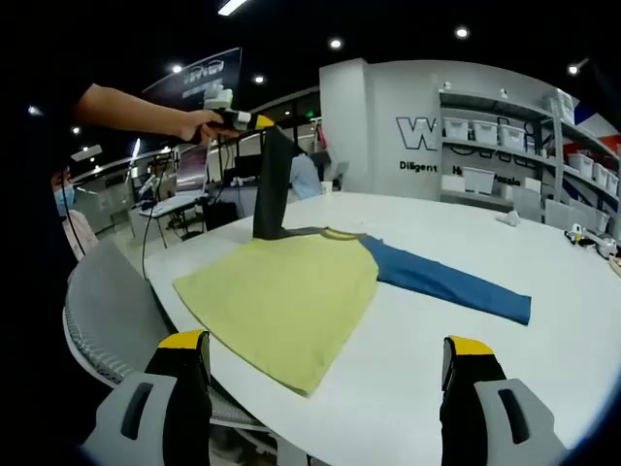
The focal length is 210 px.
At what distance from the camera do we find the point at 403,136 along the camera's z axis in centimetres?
233.7

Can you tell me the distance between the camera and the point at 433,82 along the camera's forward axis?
178.7cm

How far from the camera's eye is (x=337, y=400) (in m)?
0.157

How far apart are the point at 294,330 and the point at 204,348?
184 mm

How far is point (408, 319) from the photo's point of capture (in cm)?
25.5

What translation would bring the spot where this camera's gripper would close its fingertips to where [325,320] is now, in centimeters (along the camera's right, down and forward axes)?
(-0.6, 5.2, 14.2)

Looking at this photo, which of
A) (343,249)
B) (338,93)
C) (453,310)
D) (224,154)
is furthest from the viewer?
(224,154)

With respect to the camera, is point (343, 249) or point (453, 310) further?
point (343, 249)

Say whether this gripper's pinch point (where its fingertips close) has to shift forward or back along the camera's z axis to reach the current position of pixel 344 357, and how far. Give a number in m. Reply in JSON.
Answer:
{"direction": "forward", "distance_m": 0.081}

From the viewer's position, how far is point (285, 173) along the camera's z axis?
0.495 m

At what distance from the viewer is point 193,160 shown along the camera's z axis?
0.753 metres

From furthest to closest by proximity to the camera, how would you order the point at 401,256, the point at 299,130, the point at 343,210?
the point at 299,130 > the point at 343,210 > the point at 401,256

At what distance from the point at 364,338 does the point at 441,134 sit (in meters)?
2.138

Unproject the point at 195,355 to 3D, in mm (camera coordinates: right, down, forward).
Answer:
(-57, 51, 69)

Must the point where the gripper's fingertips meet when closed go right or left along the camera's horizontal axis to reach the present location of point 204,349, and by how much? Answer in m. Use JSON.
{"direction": "left", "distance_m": 0.071}

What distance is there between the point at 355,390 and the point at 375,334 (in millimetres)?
86

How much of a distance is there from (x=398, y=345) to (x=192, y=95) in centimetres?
109.5

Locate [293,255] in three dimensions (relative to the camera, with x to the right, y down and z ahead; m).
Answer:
(-0.064, 0.030, 0.461)

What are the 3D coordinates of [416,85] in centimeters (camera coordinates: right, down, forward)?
(127.1, -210.5, 194.0)

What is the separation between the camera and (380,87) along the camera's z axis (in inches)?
86.82

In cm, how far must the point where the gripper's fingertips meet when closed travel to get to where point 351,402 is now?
10.4

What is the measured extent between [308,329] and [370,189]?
2665mm

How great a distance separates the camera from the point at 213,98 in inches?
12.95

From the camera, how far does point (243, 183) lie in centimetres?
270.4

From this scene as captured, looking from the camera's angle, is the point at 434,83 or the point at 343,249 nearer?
the point at 343,249

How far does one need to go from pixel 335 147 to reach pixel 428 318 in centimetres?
281.0

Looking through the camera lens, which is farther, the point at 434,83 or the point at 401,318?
the point at 434,83
